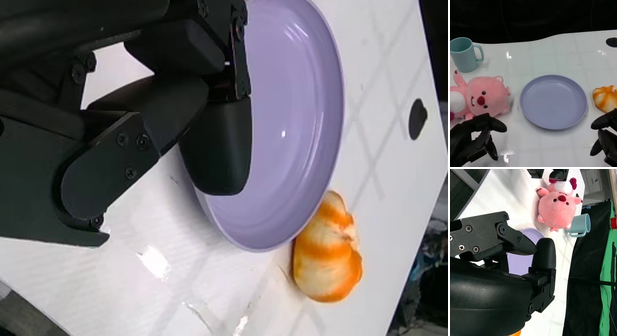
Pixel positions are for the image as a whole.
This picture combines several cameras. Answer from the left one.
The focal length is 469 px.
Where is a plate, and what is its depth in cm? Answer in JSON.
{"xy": [296, 111], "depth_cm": 41.5}
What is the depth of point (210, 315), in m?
0.37
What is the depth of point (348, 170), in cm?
52.4
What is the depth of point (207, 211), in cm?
31.9
